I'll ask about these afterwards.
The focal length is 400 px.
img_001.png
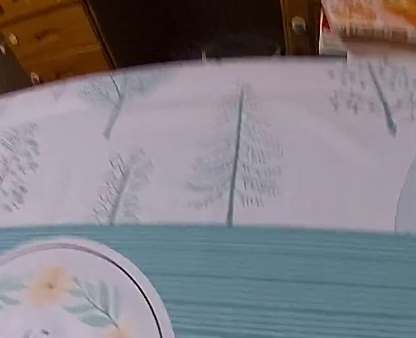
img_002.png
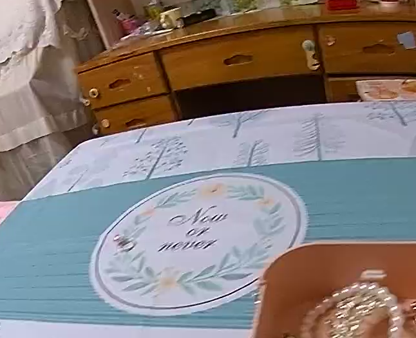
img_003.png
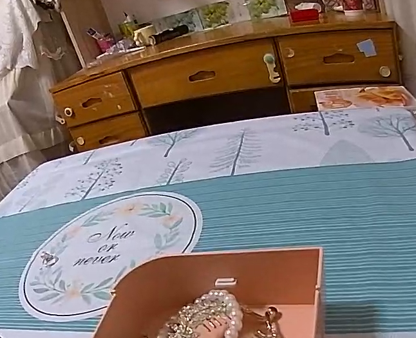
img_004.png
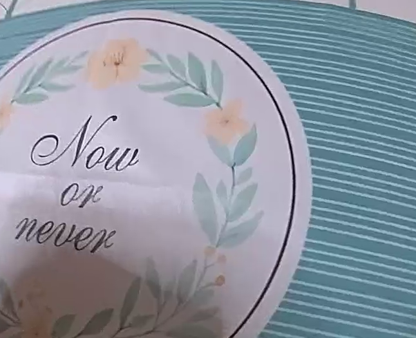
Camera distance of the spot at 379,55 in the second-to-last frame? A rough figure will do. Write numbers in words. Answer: one hundred two centimetres
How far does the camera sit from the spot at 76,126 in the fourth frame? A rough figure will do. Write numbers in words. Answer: nineteen centimetres
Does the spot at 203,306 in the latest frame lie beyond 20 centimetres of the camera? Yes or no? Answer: no
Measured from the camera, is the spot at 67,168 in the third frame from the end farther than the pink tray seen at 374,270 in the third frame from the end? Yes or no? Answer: yes
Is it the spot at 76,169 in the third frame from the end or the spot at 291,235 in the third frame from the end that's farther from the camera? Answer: the spot at 76,169 in the third frame from the end
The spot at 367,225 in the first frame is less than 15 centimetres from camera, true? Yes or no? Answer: no
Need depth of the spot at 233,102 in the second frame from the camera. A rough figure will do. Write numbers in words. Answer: one hundred twenty-seven centimetres
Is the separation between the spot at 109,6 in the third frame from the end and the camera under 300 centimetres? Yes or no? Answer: yes
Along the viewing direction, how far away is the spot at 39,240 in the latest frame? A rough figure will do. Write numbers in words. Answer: seventeen centimetres
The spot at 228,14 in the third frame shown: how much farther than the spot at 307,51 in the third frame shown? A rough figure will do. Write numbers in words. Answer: fifty-four centimetres
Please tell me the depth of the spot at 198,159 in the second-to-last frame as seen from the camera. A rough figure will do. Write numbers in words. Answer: fifty-two centimetres
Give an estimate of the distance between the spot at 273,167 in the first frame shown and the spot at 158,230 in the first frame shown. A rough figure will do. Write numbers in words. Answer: nine centimetres
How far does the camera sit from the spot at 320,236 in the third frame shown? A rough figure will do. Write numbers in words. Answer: thirty-one centimetres
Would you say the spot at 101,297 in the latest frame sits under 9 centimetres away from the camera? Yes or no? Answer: no
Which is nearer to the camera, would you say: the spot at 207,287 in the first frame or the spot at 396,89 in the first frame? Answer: the spot at 207,287 in the first frame
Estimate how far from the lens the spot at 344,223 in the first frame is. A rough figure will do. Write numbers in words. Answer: twenty-three centimetres
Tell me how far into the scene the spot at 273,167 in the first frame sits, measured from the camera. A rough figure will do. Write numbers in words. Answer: twenty-seven centimetres
